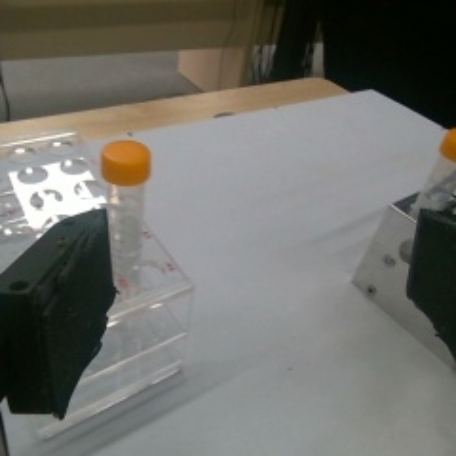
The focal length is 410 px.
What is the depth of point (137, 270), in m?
0.191
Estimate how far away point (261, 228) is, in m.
0.338
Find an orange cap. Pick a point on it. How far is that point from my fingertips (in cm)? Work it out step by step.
Where the fingertips would meet: pixel (254, 235), depth ≈ 11.2 cm
Orange cap: pixel (124, 154), depth ≈ 17.0 cm
Forward = object depth - fingertip depth = 17.0 - 11.2 = 5.8 cm
Right of the fingertips ≈ -4.9 cm
Down from the fingertips ≈ -3.2 cm
Straight-line distance = √(forward² + right² + down²) = √(5.8² + (-4.9)² + (-3.2)²) = 8.2 cm
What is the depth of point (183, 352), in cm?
22.3
